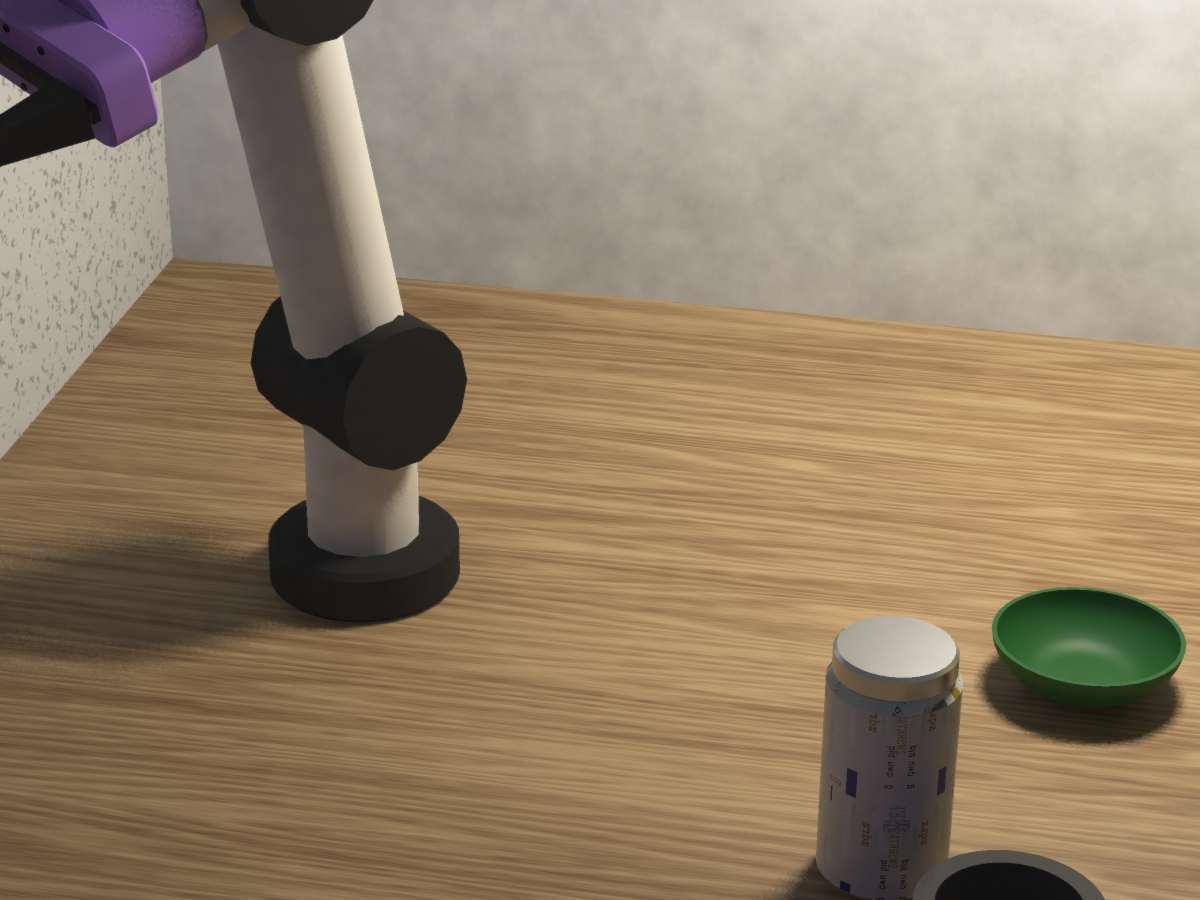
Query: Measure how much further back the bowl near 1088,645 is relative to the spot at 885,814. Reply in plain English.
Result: Roughly 0.26 metres.
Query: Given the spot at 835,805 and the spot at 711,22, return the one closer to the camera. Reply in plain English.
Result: I'd say the spot at 835,805.
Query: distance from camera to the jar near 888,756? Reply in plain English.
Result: 1.41 metres from the camera.
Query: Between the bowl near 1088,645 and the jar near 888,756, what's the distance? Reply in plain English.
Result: I'd say 0.32 metres.
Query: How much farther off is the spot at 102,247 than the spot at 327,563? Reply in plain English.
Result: It's 0.35 metres farther away.
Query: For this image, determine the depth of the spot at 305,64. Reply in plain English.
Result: 1.54 metres, roughly.
